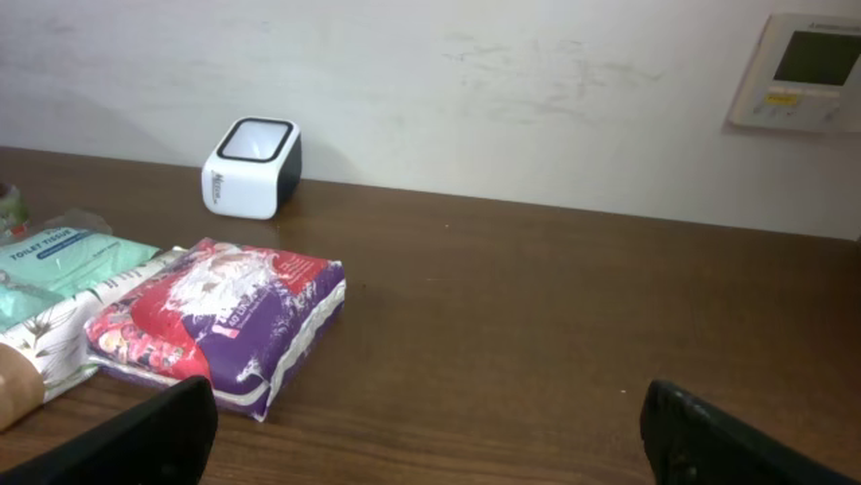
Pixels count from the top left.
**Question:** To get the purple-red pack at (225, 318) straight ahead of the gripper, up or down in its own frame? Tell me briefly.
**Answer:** Move down.

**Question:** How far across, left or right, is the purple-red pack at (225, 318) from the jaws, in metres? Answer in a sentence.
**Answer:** For the fingers to line up with the purple-red pack at (225, 318), the hand should shift 0.128 metres left.

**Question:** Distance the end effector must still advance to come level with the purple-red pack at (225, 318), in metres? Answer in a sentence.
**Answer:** To be level with the purple-red pack at (225, 318), the gripper must still advance 0.157 metres.

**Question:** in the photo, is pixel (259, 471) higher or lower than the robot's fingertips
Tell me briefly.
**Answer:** In the photo, pixel (259, 471) appears lower than the robot's fingertips.

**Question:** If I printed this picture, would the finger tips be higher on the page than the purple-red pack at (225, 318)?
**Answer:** No.

